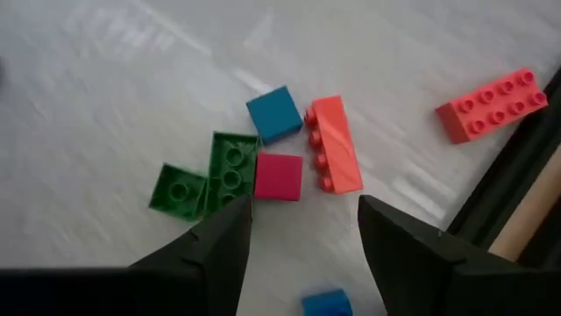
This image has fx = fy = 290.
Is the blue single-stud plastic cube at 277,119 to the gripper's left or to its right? left
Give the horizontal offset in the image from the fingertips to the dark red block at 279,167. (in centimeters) 1.2 cm left
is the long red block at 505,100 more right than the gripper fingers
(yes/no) yes
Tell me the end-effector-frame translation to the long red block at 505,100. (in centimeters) 15.3 cm right, then 2.3 cm up, then 11.3 cm forward
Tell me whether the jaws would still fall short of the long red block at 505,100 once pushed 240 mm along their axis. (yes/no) no
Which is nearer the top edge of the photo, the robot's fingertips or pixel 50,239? the robot's fingertips
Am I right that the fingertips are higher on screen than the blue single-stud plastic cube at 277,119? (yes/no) no
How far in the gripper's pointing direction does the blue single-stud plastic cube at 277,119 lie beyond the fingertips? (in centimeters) 9.5 cm
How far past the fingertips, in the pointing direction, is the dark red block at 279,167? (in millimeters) 82 mm
